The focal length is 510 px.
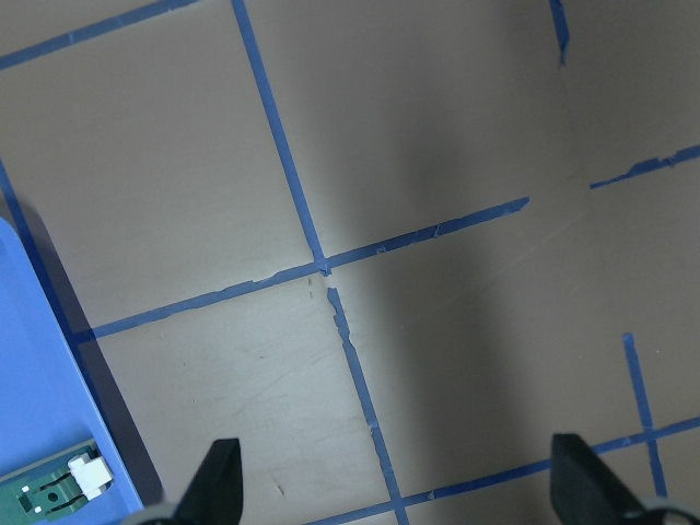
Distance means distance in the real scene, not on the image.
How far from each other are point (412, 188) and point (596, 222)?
0.16 m

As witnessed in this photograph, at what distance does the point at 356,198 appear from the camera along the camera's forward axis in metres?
0.43

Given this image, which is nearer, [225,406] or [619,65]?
[619,65]

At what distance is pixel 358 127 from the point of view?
16.23 inches

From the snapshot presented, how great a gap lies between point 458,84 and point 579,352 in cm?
26.2

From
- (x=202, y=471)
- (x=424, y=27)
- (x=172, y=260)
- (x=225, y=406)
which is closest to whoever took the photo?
(x=202, y=471)

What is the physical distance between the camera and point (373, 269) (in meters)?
0.45

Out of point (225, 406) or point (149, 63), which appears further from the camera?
point (225, 406)

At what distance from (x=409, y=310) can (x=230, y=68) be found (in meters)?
0.25

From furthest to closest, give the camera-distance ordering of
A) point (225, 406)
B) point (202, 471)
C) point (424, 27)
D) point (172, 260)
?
1. point (225, 406)
2. point (172, 260)
3. point (424, 27)
4. point (202, 471)

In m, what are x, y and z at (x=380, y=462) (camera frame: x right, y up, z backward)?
(0.021, -0.193, -0.497)

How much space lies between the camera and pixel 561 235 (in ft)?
1.43

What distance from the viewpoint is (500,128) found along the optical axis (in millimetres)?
412

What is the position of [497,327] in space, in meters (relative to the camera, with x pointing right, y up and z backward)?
(0.125, -0.058, -0.460)

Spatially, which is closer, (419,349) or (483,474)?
(419,349)

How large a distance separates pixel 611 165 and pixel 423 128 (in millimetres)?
159

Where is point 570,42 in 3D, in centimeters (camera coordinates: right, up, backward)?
(16.4, 17.1, -39.4)

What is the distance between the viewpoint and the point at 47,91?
15.92 inches

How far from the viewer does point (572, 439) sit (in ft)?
0.43

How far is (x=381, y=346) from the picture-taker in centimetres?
46.4

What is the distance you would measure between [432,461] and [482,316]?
0.15 metres

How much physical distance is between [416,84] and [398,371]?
0.25m

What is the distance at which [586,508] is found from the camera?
116 millimetres
